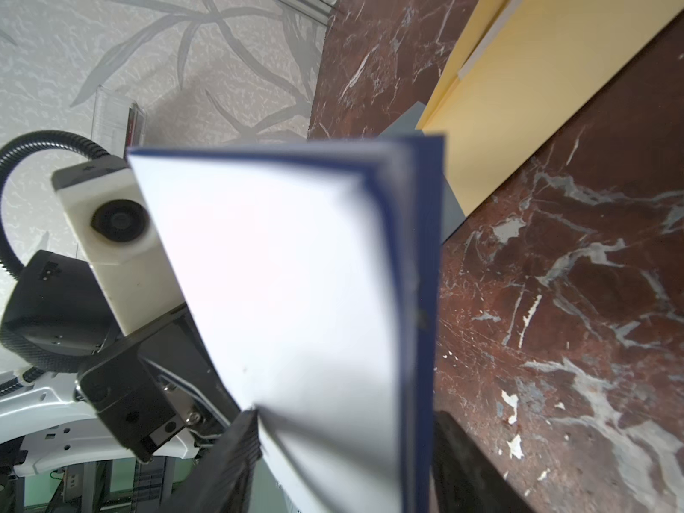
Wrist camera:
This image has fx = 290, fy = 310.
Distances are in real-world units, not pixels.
spatial distance point [349, 95] to point [70, 32]: 55.6 centimeters
point [428, 481] vs point [639, 44] farther: point [639, 44]
more distant: point [70, 32] or point [203, 334]: point [70, 32]
point [546, 125] distance from lens: 17.7 centimeters
sensor-to-point [349, 95] distance: 46.5 centimeters
point [44, 227] camera depth: 58.4 centimeters
